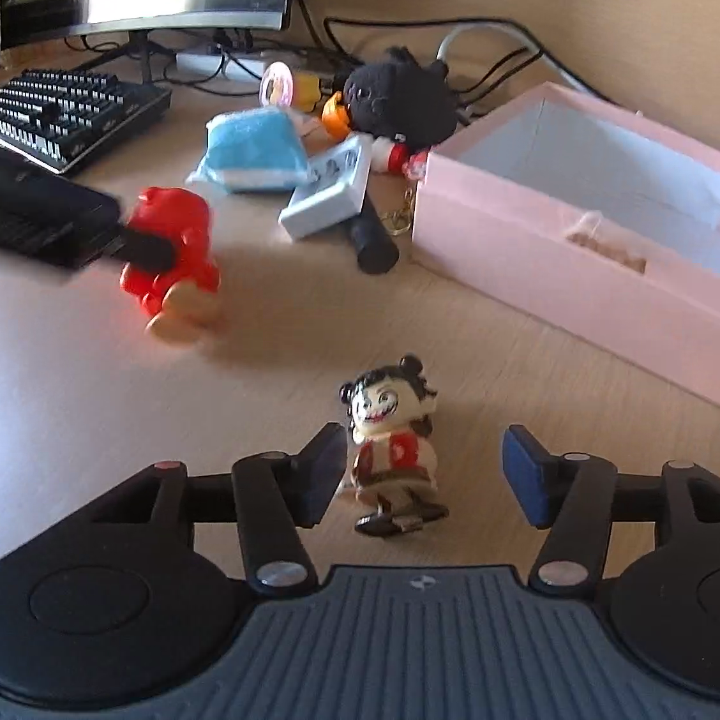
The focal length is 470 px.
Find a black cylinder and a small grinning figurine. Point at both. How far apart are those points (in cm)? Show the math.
Black cylinder: at (375, 245), depth ≈ 24.5 cm
Small grinning figurine: at (391, 446), depth ≈ 14.6 cm
Offset in the image plane ≈ 8.1 cm
Depth offset = 24.5 - 14.6 = 9.9 cm
Total distance = √(offset in the image plane² + depth offset²) = √(8.1² + 9.9²) = 12.8 cm
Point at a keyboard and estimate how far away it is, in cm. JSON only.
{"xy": [72, 114], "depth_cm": 32.9}
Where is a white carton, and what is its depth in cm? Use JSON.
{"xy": [330, 191], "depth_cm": 25.3}
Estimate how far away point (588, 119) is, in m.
0.332
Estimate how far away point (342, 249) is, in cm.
26.1
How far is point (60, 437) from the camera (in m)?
0.158
